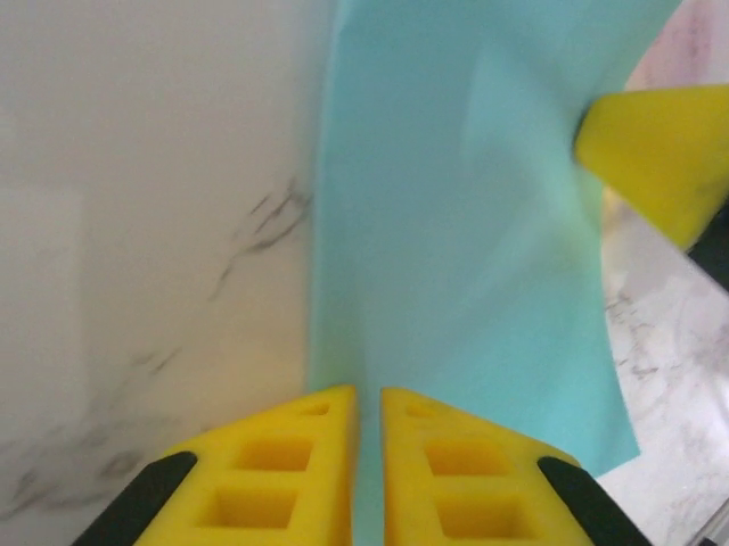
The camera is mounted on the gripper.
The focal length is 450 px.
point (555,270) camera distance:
12.6 cm
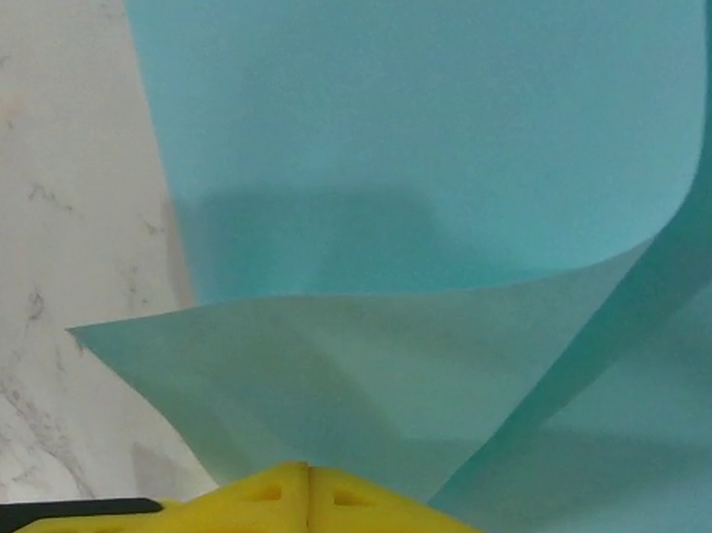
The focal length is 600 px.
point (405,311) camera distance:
9.6 cm
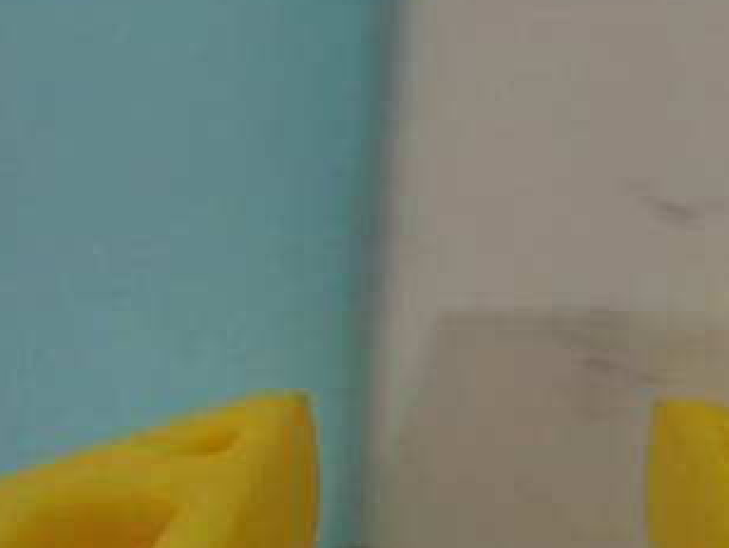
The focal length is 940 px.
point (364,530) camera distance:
11.8 cm
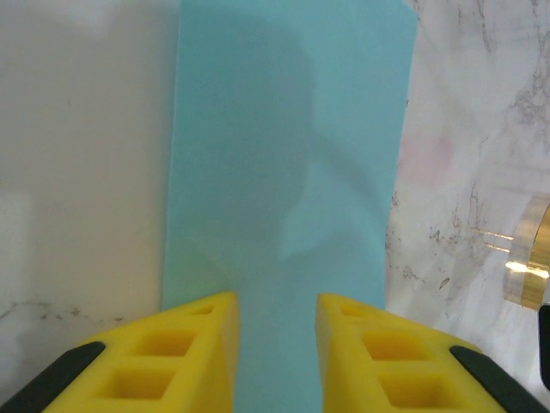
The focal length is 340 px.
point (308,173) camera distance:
10.3 cm
